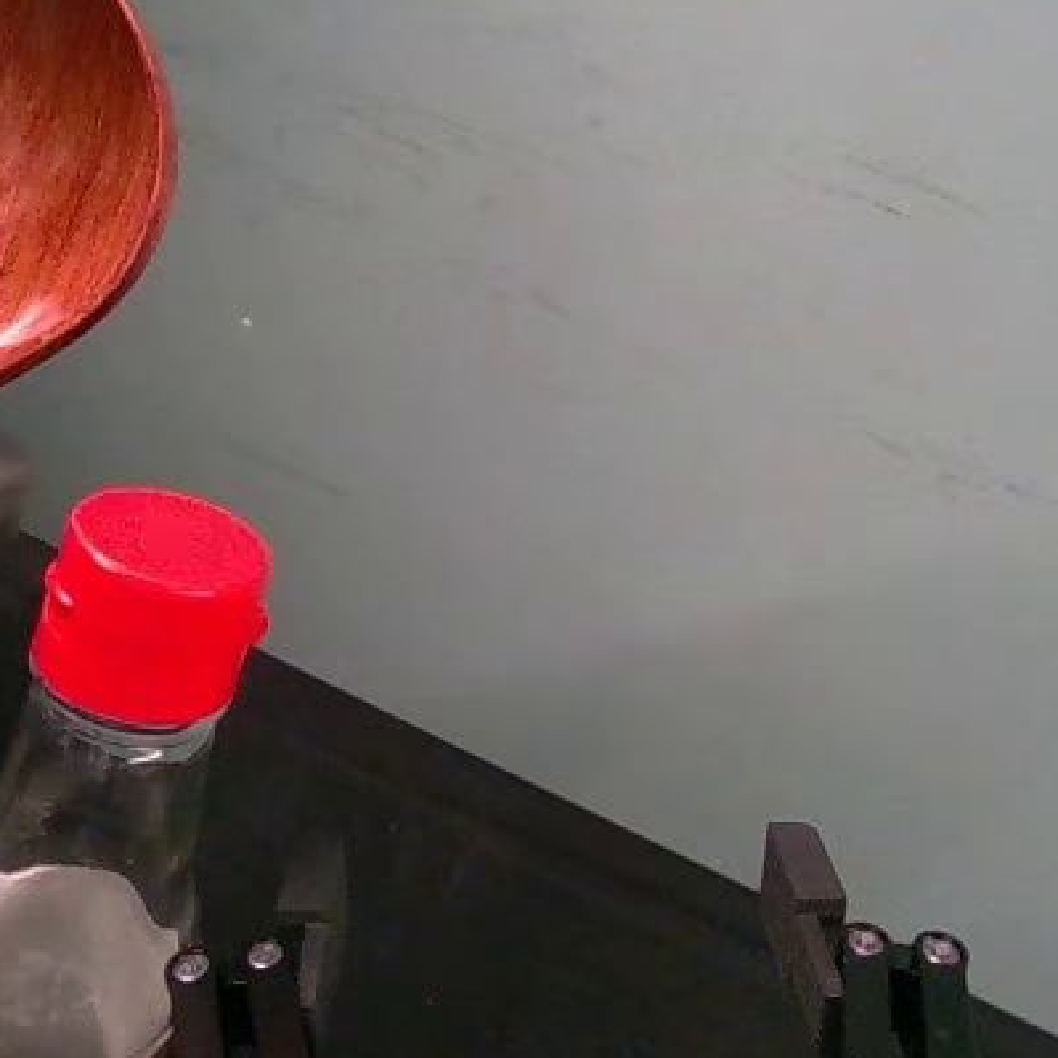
### Looking at the red cap near 152,621, how wide is it?
a: 1 inch
b: 2 inches
a

### Give me the depth of the red cap near 152,621. A rough figure will do.
5 inches.

